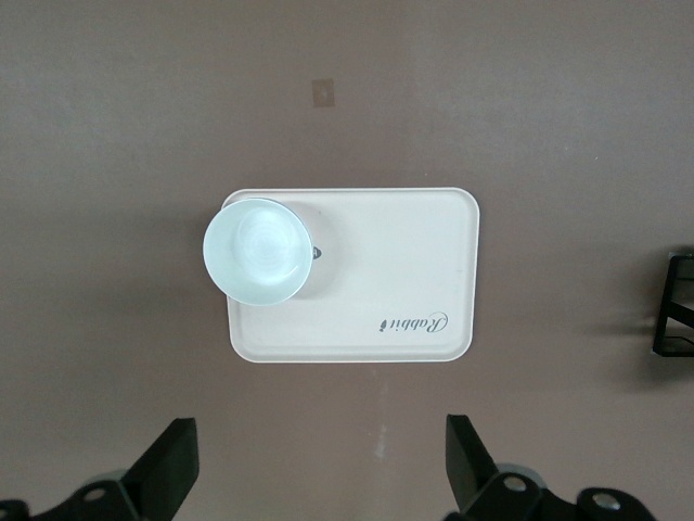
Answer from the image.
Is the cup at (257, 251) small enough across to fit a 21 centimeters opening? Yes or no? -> yes
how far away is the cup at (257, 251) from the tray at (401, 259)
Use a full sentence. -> The straight-line distance between the tray at (401, 259) and the cup at (257, 251) is 17.4 centimeters.
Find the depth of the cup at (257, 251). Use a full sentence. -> The z-distance from the camera to the cup at (257, 251) is 49.7 centimeters.
